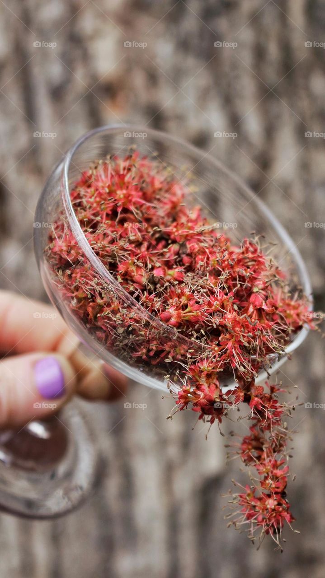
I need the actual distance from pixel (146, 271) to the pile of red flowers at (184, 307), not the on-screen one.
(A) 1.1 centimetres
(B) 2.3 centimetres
A
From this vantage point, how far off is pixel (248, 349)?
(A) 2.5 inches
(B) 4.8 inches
B
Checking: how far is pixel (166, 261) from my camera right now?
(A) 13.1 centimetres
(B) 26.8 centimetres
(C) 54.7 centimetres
A
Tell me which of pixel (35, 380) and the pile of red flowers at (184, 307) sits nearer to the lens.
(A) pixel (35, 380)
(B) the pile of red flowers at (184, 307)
B
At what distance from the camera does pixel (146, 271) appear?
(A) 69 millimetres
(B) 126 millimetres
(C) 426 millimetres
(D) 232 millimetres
B
